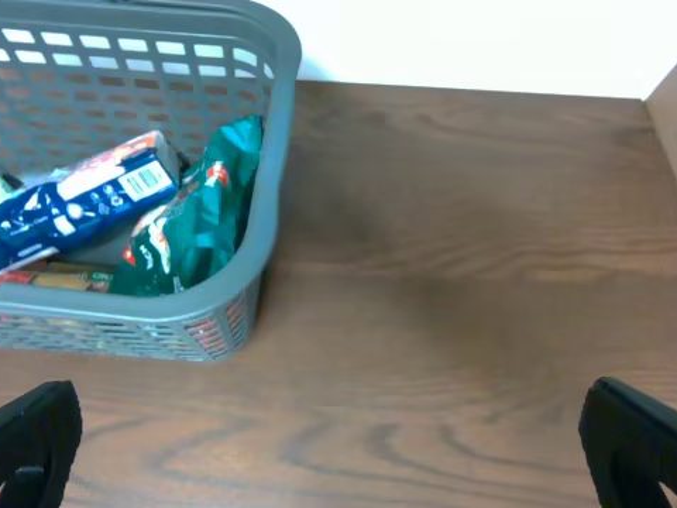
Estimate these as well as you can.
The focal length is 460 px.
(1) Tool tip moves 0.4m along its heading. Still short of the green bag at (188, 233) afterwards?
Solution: no
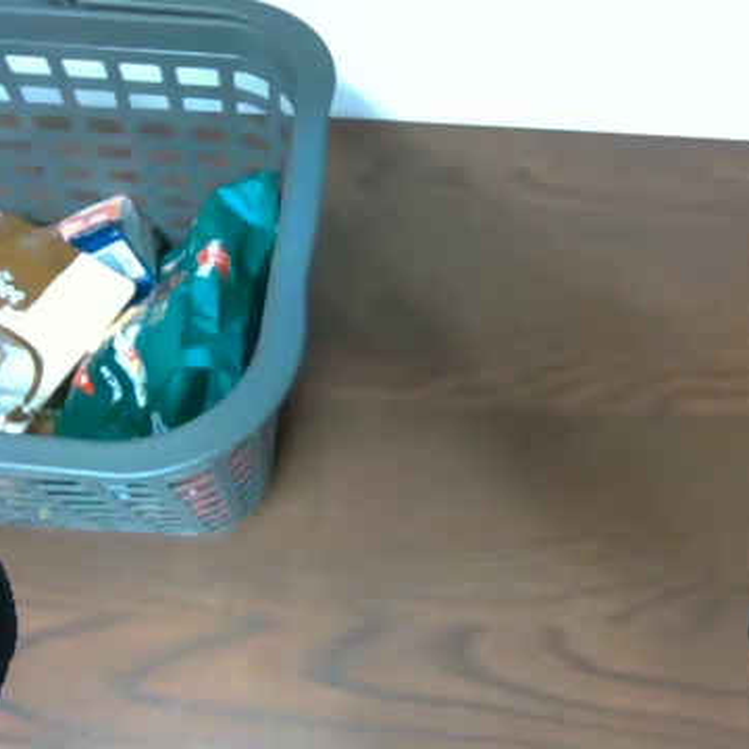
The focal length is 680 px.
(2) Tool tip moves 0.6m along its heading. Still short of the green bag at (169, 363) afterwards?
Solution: no
